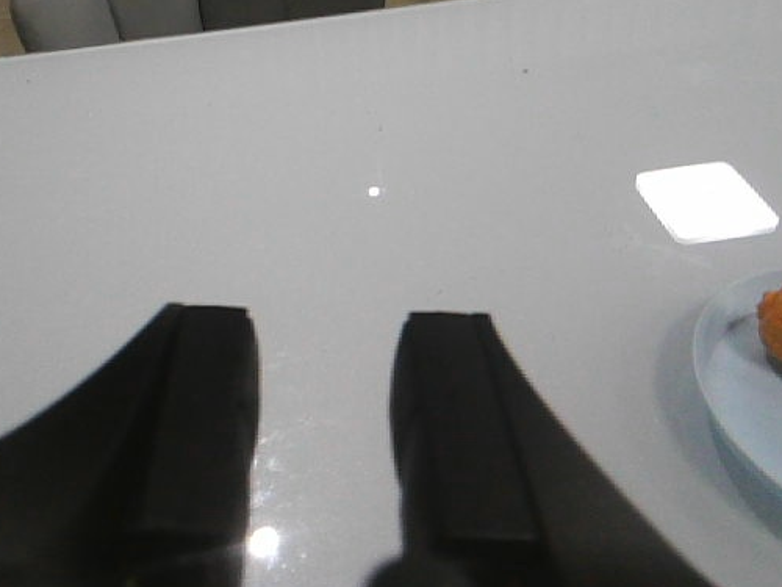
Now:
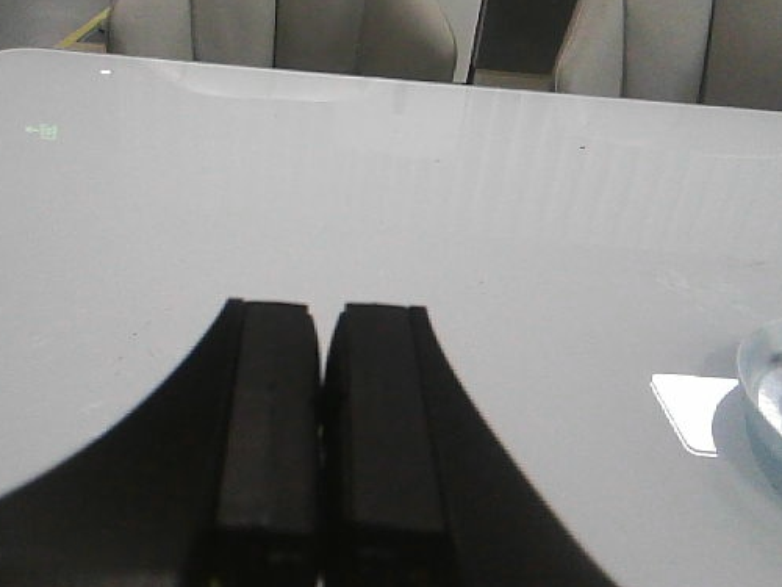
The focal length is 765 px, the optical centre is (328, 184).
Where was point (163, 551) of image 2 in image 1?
on the gripper
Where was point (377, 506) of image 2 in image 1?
on the gripper
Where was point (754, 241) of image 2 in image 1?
[705, 163]
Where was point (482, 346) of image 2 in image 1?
hidden
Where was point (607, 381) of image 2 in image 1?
[572, 392]
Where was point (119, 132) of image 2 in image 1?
[50, 169]
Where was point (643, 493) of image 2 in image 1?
hidden
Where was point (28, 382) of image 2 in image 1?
hidden
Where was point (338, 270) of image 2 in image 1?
[297, 309]
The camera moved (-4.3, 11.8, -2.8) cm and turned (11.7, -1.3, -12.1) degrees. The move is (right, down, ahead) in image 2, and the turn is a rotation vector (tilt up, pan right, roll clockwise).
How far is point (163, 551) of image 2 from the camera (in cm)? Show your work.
Match in image 1: it moves with the camera, so can't triangulate
Depth ≈ 6.4 cm
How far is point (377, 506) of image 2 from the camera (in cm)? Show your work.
Match in image 1: it moves with the camera, so can't triangulate
Depth ≈ 7.3 cm
